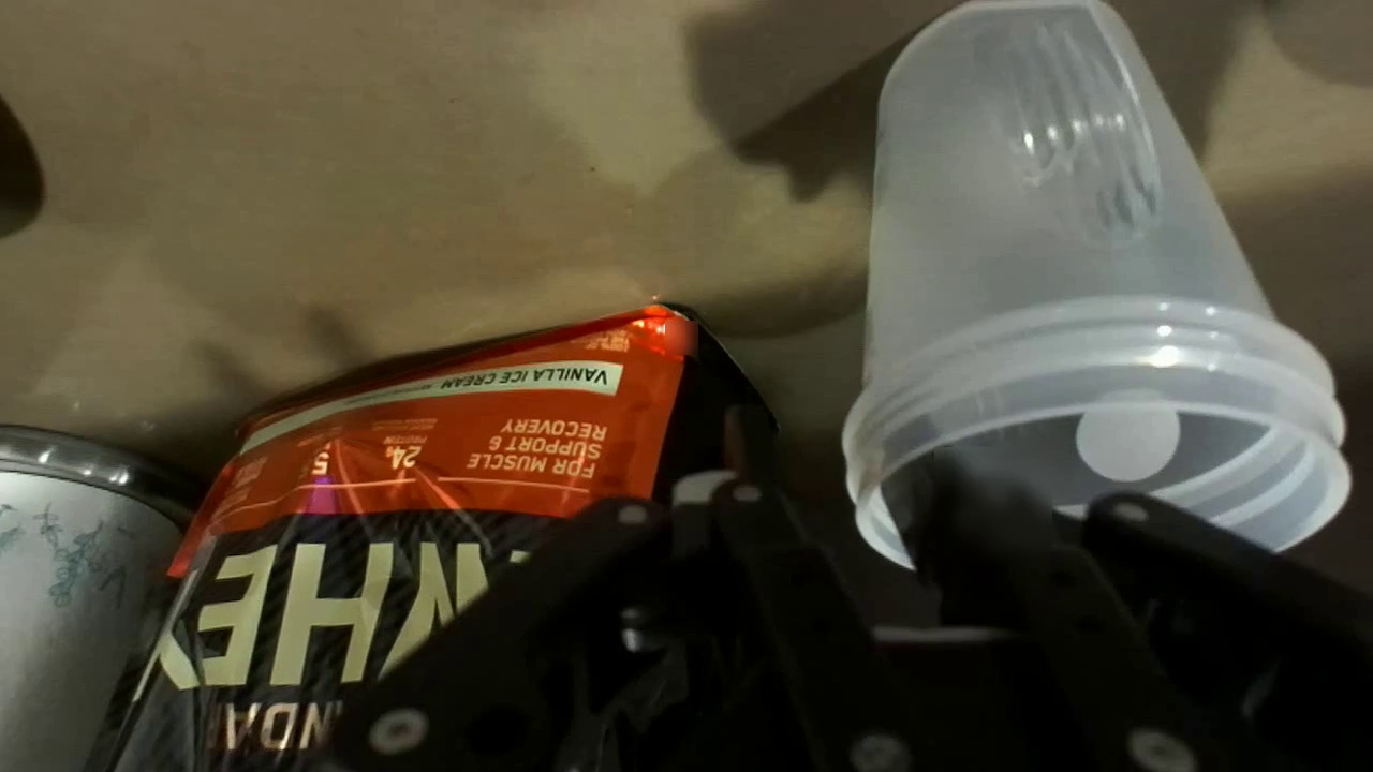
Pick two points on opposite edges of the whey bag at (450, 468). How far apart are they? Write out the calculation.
True span: about 30.9 cm
Opposite edges: (112, 712), (671, 310)
Apparent span = sqrt((671 - 112)^2 + (712 - 310)^2) = 689 px
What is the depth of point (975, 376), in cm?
14.0
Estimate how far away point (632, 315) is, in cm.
33.2
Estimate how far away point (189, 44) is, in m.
0.244
